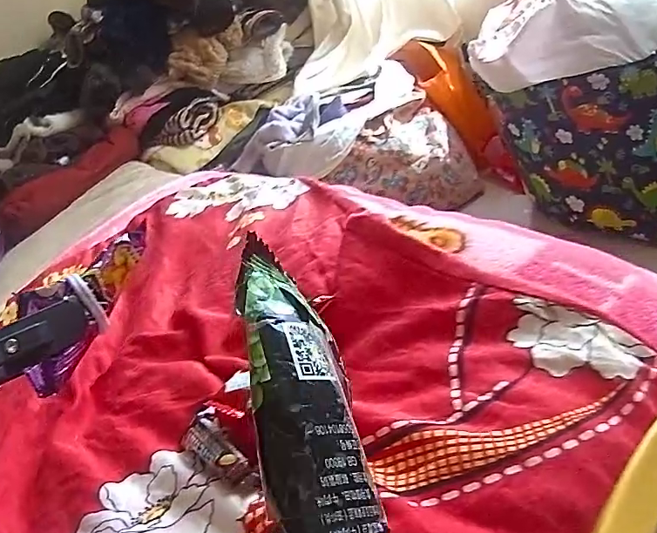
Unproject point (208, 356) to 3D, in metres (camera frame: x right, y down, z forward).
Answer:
(-0.084, 0.061, 0.363)

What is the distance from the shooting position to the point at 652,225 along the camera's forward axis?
103.3 centimetres

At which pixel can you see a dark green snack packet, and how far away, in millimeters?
(307, 418), 92 millimeters

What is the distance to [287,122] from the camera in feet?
4.79

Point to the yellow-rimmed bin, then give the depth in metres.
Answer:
(620, 514), 0.122 metres

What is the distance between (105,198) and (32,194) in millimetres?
371

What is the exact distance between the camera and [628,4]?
2.769 feet

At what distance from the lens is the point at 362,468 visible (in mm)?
90

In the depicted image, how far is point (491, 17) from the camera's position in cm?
110.4

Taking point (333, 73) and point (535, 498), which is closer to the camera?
point (535, 498)

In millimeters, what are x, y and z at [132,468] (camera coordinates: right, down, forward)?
(-119, 117, 288)

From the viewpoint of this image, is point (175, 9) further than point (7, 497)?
Yes

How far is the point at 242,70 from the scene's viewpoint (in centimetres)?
170.4

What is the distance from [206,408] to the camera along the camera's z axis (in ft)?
1.01

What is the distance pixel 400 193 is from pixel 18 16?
6.252 ft

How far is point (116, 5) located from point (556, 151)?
144.7 centimetres

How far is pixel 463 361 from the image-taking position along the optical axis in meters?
0.27

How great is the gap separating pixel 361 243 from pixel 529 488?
0.20 m

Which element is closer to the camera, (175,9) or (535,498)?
(535,498)
